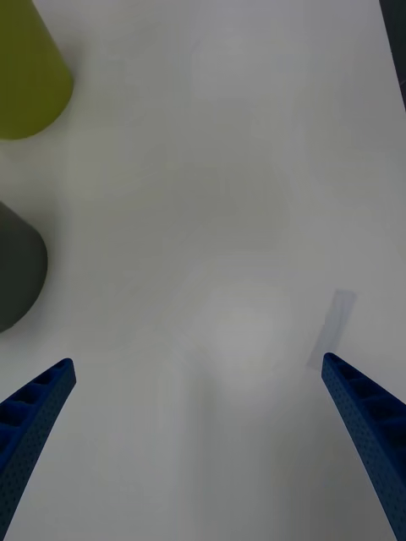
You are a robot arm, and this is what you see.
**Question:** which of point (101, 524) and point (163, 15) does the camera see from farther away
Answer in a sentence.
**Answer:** Measured from the camera, the farther of point (101, 524) and point (163, 15) is point (163, 15).

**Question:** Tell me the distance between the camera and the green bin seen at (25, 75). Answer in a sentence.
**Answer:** The range from the camera to the green bin seen at (25, 75) is 41.4cm.

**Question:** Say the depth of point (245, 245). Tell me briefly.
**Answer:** From the lens, point (245, 245) is about 37.2cm away.

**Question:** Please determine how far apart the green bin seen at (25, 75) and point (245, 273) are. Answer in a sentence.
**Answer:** The estimated distance from point (245, 273) to the green bin seen at (25, 75) is 37.0cm.

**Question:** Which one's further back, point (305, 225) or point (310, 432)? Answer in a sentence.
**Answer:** Of the two, point (305, 225) and point (310, 432), the farther is point (305, 225).

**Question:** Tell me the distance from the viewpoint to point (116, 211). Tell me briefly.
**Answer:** Point (116, 211) sits 42.0cm from the camera.

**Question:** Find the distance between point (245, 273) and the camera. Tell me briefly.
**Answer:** The range from the camera to point (245, 273) is 36.1cm.

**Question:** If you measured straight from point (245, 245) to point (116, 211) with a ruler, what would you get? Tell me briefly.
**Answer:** Straight-line distance, point (245, 245) to point (116, 211): 17.1cm.

